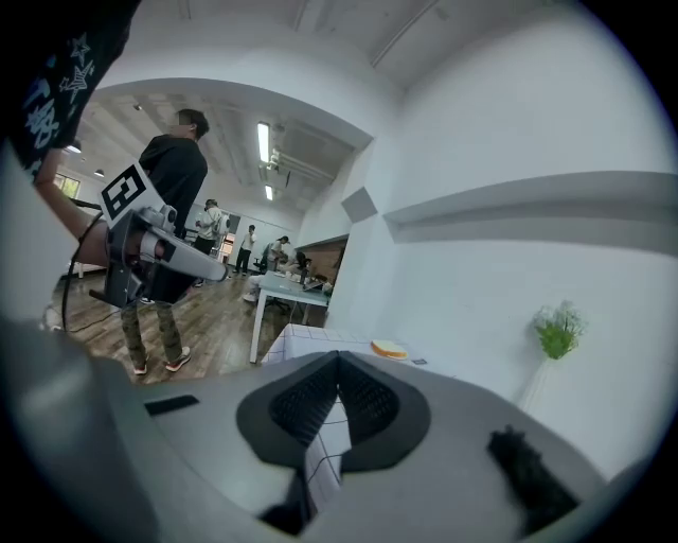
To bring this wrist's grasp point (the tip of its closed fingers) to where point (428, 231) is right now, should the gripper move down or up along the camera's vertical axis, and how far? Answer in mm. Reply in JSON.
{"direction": "up", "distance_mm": 270}

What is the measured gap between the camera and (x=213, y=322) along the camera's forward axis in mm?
1541

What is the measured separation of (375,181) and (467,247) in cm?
71.9

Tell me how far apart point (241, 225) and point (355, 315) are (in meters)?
5.70

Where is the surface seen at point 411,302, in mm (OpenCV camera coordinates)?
(385, 181, 820)

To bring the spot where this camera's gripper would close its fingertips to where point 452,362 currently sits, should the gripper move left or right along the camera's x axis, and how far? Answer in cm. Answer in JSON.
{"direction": "right", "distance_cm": 46.6}

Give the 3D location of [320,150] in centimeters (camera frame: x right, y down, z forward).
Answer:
(-39.1, -226.9, 260.4)

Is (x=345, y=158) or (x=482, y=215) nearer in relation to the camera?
(x=482, y=215)

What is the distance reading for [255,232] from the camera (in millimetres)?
5158

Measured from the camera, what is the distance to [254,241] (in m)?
4.80

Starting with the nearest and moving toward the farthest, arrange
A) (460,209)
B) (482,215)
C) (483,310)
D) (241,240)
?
1. (483,310)
2. (482,215)
3. (460,209)
4. (241,240)

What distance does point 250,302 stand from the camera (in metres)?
2.63

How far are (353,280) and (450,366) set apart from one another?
2.443ft

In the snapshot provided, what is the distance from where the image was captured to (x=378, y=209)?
102.2 cm

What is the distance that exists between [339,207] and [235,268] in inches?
176.38

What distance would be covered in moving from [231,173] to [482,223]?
6.97m

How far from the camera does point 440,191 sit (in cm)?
62.4

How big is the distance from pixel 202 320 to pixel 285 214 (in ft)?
15.43

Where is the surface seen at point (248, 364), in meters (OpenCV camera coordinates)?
(-0.806, 0.823, 1.156)

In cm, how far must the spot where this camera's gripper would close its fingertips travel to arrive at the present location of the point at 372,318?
102.3

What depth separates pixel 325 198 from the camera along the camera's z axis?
3.14 m

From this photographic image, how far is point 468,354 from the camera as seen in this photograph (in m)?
0.48

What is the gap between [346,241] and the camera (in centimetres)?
193.5

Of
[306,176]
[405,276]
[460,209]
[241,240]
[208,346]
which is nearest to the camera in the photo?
[460,209]

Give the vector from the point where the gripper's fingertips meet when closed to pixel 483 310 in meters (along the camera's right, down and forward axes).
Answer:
(0.553, 0.102, 0.375)

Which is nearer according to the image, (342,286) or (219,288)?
(342,286)

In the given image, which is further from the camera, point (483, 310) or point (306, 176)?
point (306, 176)
